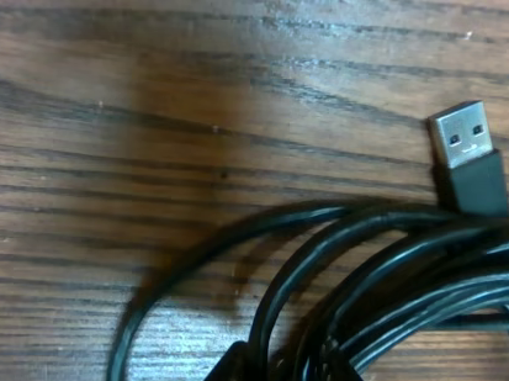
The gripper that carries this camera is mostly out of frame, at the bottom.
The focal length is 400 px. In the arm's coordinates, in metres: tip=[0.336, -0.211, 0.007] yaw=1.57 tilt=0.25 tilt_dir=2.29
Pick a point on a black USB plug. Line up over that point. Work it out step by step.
Black USB plug: pixel (468, 164)
Going straight down, the gripper lands at: (277, 332)
Error right in the picture ≈ 0.048 m
Error up in the picture ≈ 0.046 m
Picture right, in the arm's axes = (cos(yaw), sin(yaw)) = (cos(1.57), sin(1.57)) = (0.001, 1.000)
Picture up, in the arm's axes = (-sin(yaw), cos(yaw)) = (-1.000, 0.001)
Move = error right * picture right + error up * picture up = 0.048 * (0.001, 1.000) + 0.046 * (-1.000, 0.001) = (-0.046, 0.048) m
Target = tip + move = (0.336, -0.211) + (-0.046, 0.048) = (0.290, -0.163) m
Length of the move = sqrt((-0.046)^2 + 0.048^2) = 0.066 m
Lined up already (within 0.02 m)? 0.066 >= 0.02, so no
